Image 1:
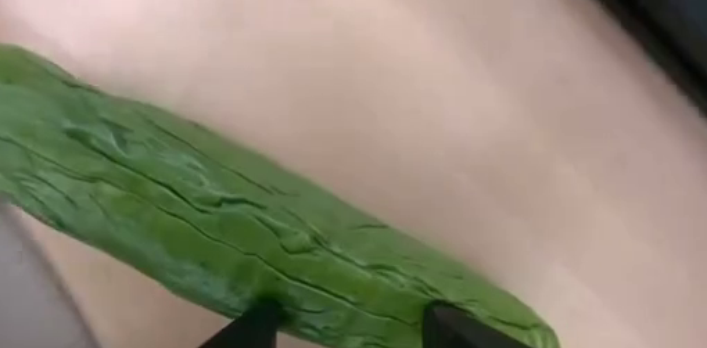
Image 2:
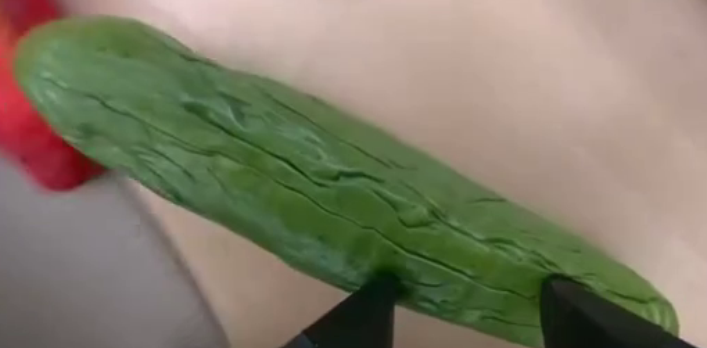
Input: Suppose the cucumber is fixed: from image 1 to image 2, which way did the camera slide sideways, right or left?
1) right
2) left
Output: 2)
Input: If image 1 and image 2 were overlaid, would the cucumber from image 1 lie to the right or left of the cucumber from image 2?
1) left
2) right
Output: 1)
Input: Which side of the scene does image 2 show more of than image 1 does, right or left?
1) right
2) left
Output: 2)
